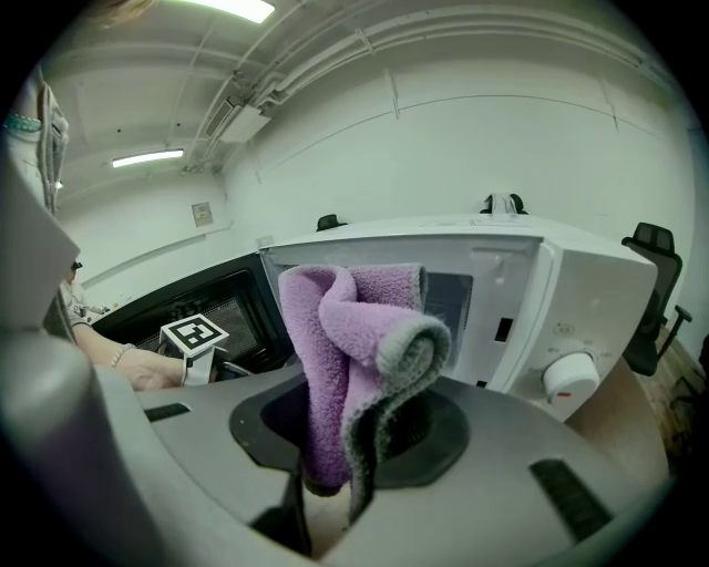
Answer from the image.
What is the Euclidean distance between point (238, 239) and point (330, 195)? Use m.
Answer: 3.09
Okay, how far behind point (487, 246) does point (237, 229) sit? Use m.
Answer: 3.45
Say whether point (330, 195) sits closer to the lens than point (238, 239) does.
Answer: yes
